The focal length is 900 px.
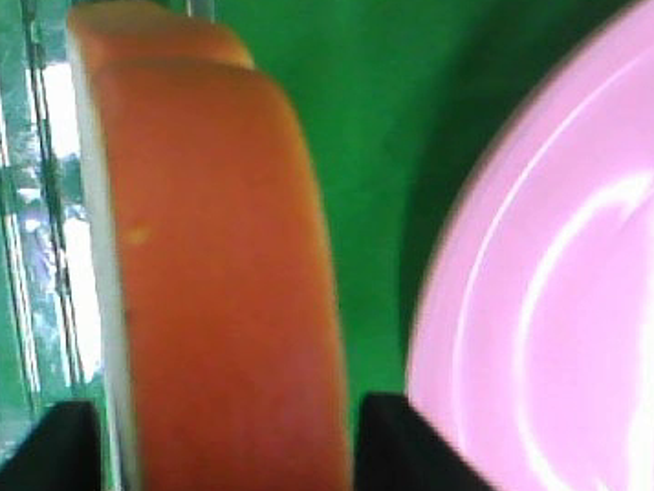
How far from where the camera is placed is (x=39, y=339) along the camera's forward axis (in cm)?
20.6

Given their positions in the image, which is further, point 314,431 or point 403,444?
point 403,444

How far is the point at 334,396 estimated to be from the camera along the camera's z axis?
77 mm

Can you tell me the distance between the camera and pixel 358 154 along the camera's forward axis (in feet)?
0.667

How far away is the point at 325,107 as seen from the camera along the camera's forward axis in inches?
7.85

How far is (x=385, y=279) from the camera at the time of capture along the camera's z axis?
0.696ft

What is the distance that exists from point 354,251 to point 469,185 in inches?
1.52

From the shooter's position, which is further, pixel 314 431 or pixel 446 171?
pixel 446 171

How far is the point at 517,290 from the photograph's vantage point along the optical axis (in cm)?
20.7

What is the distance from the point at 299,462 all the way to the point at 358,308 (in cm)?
13.8

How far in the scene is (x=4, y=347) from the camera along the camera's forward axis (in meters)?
0.205

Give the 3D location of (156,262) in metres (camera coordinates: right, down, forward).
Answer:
(-0.014, 0.001, 0.073)

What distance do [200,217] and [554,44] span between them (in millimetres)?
145

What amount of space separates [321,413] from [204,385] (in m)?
0.010

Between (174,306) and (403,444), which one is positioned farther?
(403,444)

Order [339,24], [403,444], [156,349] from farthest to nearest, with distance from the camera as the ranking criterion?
[339,24]
[403,444]
[156,349]

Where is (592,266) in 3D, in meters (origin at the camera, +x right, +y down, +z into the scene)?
(0.058, 0.005, 0.209)

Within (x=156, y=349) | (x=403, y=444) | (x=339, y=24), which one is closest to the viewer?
(x=156, y=349)

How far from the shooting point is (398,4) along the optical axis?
0.196 meters

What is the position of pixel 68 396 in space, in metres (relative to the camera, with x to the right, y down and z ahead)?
(-0.061, 0.036, 0.210)

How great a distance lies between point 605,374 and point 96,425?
0.144m

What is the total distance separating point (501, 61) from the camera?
20.2cm
